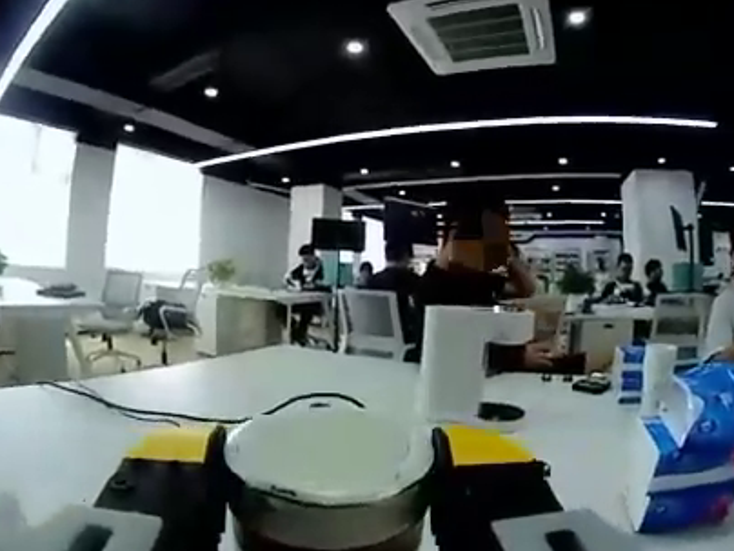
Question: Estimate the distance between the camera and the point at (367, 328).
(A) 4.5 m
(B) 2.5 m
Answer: (B)

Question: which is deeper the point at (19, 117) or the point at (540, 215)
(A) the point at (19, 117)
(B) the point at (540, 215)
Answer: (B)

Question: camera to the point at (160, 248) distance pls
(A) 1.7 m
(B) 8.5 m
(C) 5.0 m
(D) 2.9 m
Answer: (C)

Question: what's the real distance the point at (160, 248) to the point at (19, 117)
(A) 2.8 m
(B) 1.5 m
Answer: (A)

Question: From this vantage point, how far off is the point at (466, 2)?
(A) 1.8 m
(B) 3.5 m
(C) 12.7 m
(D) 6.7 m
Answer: (A)

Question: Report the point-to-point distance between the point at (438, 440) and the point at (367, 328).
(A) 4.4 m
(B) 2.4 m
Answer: (B)

